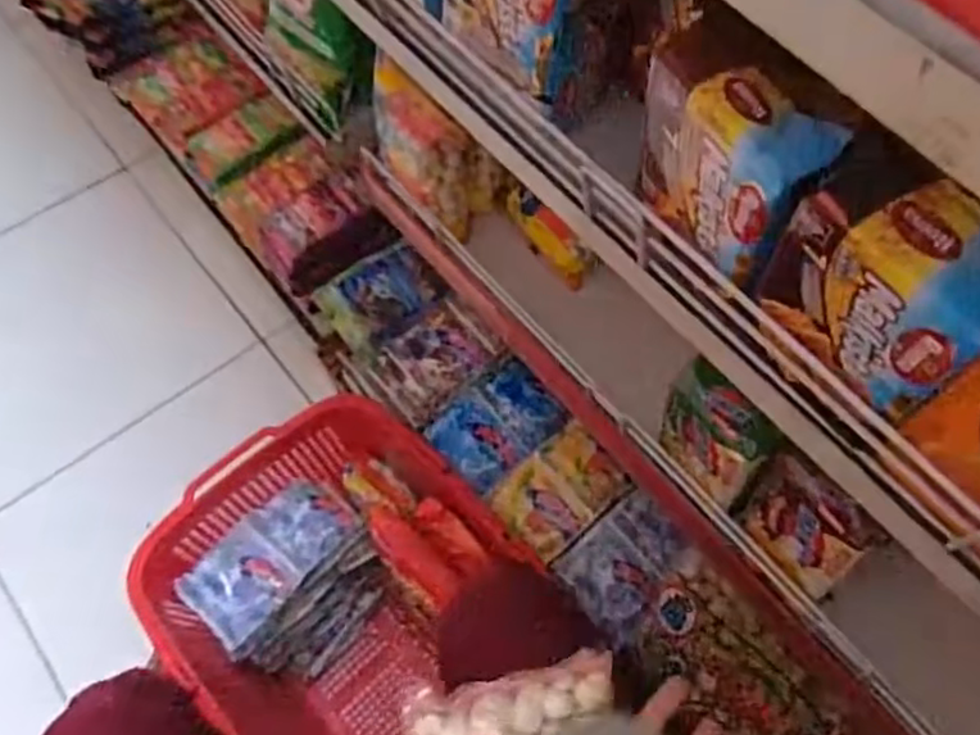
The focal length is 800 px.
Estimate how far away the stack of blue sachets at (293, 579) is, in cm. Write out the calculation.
Edges: (227, 653), (362, 520)
Real size ≈ 20.4 cm
Size in the image = √((362 − 227)² + (653 − 520)²) = 190 px
Depth = focal length × real size / size in the image = 800 × 20.4 / 190 = 85.9 cm
